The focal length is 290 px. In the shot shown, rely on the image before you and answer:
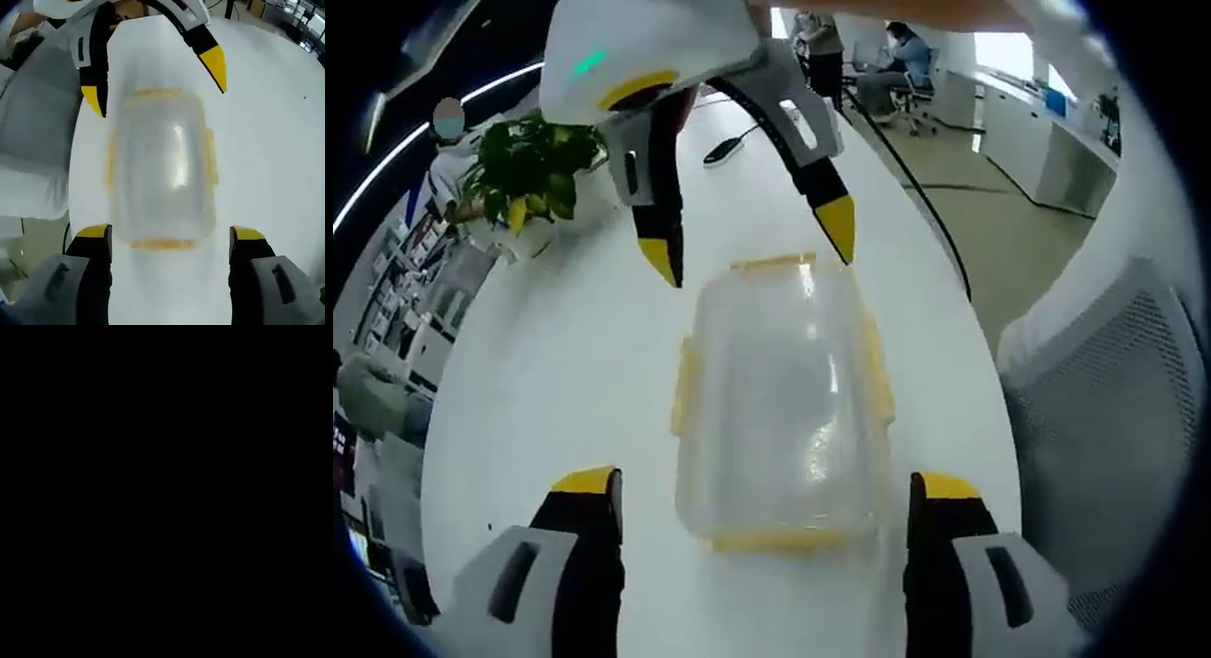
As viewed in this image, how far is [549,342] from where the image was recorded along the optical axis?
33.3cm

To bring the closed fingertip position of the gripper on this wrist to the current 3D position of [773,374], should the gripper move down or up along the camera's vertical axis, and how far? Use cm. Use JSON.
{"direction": "up", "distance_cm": 2.3}

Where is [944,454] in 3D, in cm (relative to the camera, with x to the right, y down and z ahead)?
(13.0, 8.4, 17.1)

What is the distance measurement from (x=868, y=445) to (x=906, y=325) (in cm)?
11.0

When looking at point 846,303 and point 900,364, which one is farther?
point 846,303

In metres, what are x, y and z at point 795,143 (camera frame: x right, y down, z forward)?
(0.013, -0.089, 0.110)

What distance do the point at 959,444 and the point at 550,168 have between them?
636mm

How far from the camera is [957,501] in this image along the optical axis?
0.220 ft

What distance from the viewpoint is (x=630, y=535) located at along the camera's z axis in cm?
18.2

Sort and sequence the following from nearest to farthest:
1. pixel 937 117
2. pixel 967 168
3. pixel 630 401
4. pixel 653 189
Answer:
pixel 653 189 < pixel 630 401 < pixel 967 168 < pixel 937 117

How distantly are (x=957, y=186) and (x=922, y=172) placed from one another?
0.927 ft

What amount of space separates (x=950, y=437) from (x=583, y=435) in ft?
1.089

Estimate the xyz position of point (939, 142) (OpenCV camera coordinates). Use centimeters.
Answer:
(166.0, -190.8, 194.2)

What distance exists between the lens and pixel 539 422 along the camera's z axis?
0.865ft

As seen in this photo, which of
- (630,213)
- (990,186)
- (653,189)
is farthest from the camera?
(990,186)

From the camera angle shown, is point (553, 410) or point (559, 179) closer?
point (553, 410)

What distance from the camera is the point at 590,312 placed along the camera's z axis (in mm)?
336

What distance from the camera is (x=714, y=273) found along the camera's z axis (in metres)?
0.314

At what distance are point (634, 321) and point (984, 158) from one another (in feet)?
10.081

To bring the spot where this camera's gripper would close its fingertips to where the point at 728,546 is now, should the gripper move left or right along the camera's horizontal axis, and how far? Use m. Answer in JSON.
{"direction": "left", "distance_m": 0.025}

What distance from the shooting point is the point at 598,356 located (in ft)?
0.953

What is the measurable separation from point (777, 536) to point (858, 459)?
0.078 metres

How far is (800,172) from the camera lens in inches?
4.73

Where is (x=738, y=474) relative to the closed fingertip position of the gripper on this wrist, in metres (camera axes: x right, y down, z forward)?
(-0.018, 0.047, 0.069)

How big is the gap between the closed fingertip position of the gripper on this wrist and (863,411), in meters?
0.103

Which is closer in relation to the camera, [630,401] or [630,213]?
[630,401]

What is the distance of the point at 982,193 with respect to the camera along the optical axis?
145.4 cm
